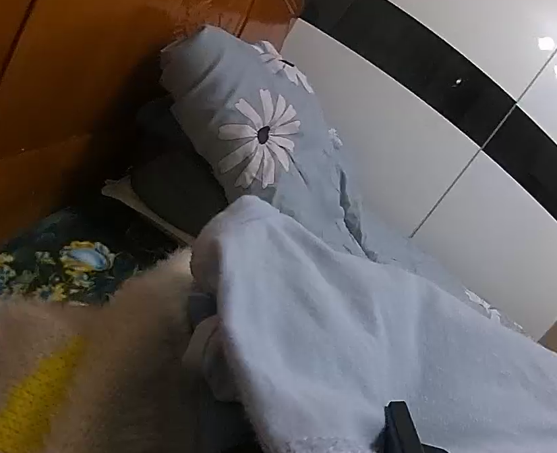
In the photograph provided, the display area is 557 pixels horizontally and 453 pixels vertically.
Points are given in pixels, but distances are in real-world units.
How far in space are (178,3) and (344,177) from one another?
1.716 feet

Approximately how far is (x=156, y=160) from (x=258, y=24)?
1.802 ft

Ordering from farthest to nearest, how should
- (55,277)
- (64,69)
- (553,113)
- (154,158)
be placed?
(553,113) > (154,158) > (55,277) > (64,69)

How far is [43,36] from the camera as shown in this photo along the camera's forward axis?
0.27m

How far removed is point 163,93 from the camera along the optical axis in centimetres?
60.7

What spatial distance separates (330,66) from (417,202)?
678mm

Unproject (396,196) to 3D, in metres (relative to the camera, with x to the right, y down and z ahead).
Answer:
(0.491, -0.133, 1.698)

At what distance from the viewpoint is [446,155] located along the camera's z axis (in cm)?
162.5

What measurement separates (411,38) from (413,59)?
0.296 ft

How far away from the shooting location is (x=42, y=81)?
0.33 metres

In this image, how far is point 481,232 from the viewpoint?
169.6 cm

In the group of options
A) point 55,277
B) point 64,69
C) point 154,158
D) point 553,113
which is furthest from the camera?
point 553,113

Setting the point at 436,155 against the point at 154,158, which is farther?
the point at 436,155

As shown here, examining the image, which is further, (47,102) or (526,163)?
(526,163)

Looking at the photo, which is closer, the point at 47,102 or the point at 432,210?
the point at 47,102

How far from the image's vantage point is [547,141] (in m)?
1.53

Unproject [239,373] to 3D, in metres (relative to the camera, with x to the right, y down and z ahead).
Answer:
(-0.009, 0.031, 0.084)

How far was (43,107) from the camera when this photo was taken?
1.186ft

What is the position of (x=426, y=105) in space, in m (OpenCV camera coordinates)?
(0.583, -0.512, 1.578)

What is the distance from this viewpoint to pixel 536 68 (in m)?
1.44

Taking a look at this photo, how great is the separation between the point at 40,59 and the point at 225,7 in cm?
45.2

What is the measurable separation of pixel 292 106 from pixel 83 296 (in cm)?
40.4

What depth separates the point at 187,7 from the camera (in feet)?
1.73
